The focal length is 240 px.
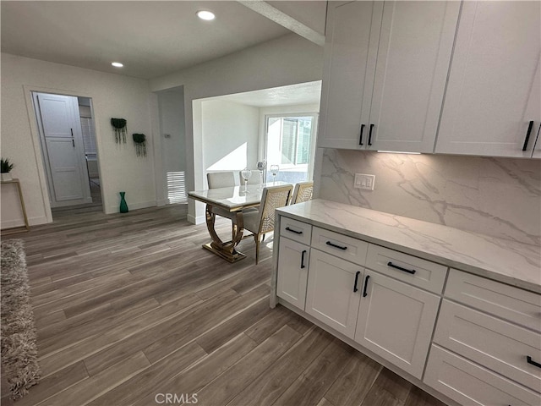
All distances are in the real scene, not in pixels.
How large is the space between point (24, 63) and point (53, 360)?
13.9 feet

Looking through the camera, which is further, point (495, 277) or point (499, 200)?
point (499, 200)

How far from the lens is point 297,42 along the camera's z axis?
2.44 meters

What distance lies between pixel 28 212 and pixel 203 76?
139 inches

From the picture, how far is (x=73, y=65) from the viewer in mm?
3891

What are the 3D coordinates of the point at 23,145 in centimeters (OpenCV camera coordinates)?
(-377, -88, 369)

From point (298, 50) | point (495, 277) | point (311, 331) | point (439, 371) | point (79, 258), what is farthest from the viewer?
point (79, 258)

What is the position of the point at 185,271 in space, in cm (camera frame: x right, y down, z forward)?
(-95, 77, 272)

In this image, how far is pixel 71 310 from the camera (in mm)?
2053

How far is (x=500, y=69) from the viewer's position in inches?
47.8

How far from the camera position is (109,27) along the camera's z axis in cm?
245

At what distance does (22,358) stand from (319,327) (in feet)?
6.72

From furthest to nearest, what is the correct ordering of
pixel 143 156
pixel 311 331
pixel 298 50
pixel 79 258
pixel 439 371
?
1. pixel 143 156
2. pixel 79 258
3. pixel 298 50
4. pixel 311 331
5. pixel 439 371

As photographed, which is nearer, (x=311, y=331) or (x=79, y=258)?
(x=311, y=331)

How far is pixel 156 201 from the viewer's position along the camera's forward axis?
5402 mm

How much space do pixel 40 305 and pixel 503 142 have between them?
3492 millimetres

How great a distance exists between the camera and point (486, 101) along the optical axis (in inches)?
49.6

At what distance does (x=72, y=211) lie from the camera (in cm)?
477

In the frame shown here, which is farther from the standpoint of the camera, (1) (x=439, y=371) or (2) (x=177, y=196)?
(2) (x=177, y=196)

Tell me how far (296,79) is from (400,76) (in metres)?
1.23

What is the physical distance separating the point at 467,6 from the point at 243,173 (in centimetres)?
262

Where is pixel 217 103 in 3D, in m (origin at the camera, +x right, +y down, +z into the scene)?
(-1.00, -1.89, 4.60)

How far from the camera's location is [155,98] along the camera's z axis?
4.90 m
